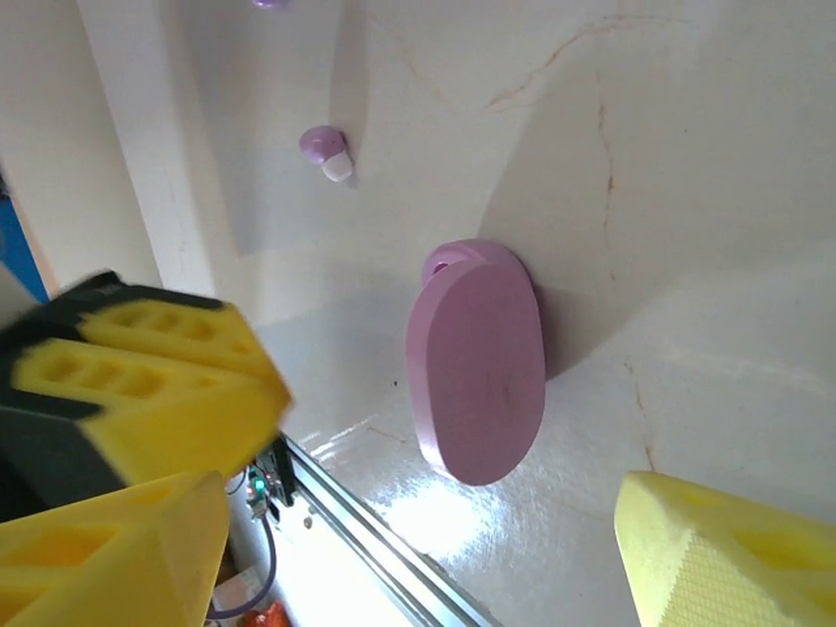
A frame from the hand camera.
(1) how far is the purple earbud @ (x=323, y=146) away from the gripper tips
I need it in mm. A rough figure will do. Don't use digits.
Solution: one hundred fifty-six millimetres
